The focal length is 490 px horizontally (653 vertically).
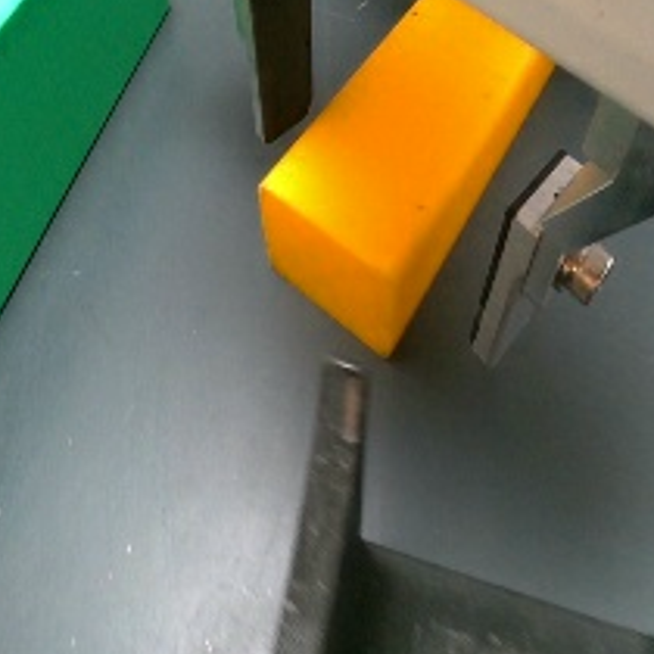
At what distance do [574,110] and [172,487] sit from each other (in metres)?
0.192

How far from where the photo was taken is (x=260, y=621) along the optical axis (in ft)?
0.414

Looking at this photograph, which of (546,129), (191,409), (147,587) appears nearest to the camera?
(147,587)

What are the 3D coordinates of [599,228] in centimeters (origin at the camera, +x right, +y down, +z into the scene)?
(5.3, -1.4, 9.2)

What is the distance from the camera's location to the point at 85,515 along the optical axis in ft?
0.456

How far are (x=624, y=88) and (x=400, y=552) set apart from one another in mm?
96

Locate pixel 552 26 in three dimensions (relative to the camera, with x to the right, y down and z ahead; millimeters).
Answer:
(30, -30, 62)

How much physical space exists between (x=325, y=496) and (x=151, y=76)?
19.7 centimetres

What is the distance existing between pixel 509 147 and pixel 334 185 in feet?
0.283

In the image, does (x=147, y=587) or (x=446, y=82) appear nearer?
(x=147, y=587)

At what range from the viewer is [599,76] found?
6.0 centimetres

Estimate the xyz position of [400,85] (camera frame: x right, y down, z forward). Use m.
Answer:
(0.025, -0.061, 0.162)

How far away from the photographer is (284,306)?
165 millimetres

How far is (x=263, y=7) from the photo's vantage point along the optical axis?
13.5cm

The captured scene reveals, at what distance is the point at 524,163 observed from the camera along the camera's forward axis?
0.621 ft

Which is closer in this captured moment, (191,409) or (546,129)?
(191,409)

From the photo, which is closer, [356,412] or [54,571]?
[356,412]

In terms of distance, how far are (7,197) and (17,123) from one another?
0.019 metres

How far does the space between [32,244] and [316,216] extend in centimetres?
10.9

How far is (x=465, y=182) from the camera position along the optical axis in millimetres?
150

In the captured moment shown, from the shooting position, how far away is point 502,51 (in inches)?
6.63

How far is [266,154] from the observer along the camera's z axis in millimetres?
196

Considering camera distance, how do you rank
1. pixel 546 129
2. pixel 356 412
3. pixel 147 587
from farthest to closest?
pixel 546 129, pixel 147 587, pixel 356 412
